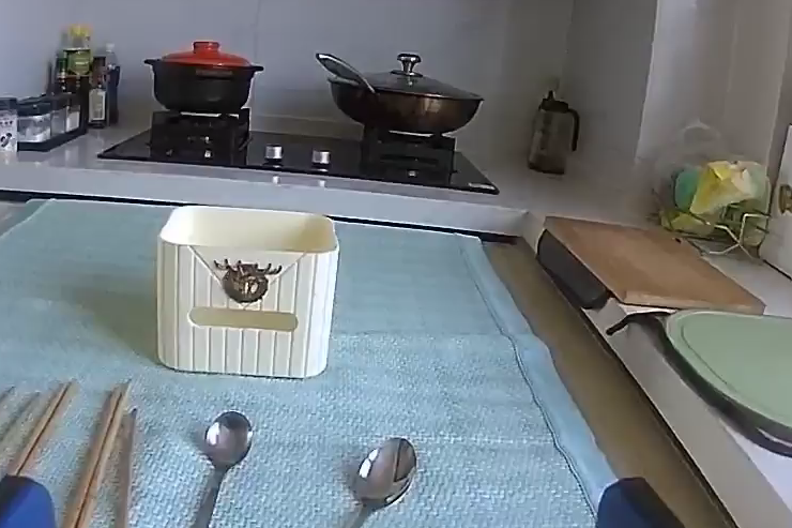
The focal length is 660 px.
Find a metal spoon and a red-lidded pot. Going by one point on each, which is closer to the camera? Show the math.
Metal spoon: at (383, 479), depth ≈ 45.4 cm
Red-lidded pot: at (204, 77), depth ≈ 125.1 cm
Comparison: 45.4 < 125.1
Answer: metal spoon
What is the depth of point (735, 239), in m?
0.961
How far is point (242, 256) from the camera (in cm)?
56.0
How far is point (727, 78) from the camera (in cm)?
105.6
